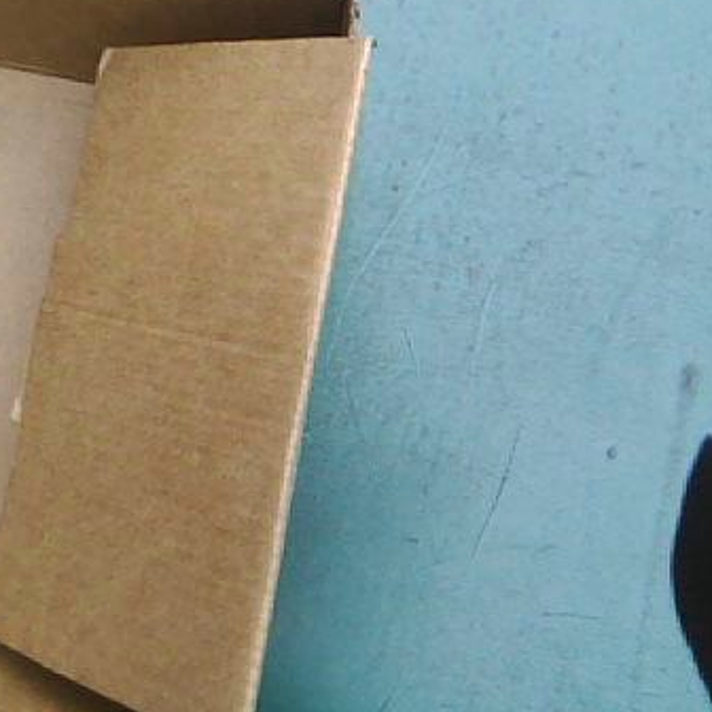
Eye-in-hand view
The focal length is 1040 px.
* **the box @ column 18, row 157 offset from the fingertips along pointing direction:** 10.1 inches
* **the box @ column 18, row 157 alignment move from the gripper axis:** 3.7 inches left, 1.4 inches down
